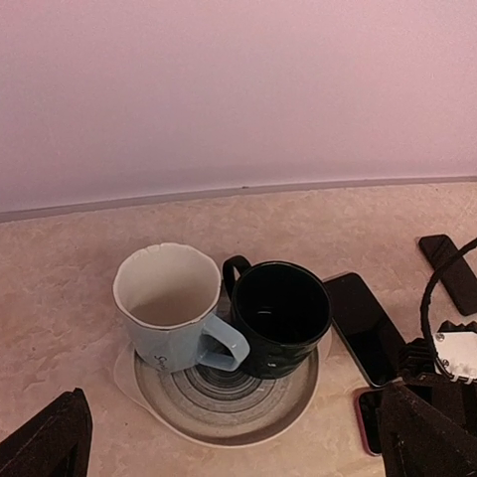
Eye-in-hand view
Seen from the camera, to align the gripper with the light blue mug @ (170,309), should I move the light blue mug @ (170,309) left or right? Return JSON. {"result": "right"}
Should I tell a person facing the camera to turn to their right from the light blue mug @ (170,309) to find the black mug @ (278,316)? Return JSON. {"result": "no"}
